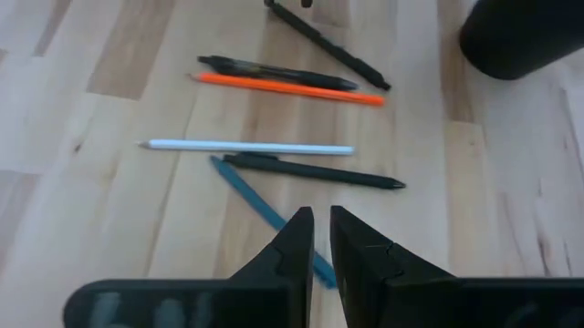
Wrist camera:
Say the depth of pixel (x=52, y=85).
24.3 centimetres
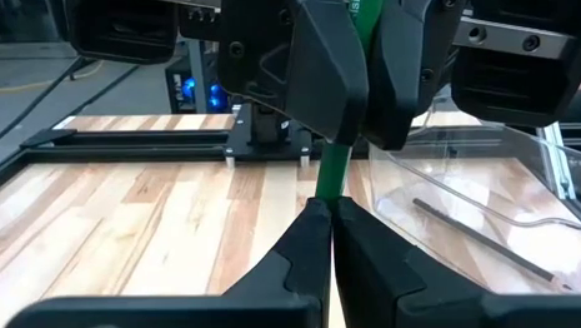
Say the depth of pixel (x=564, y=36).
14.1 centimetres
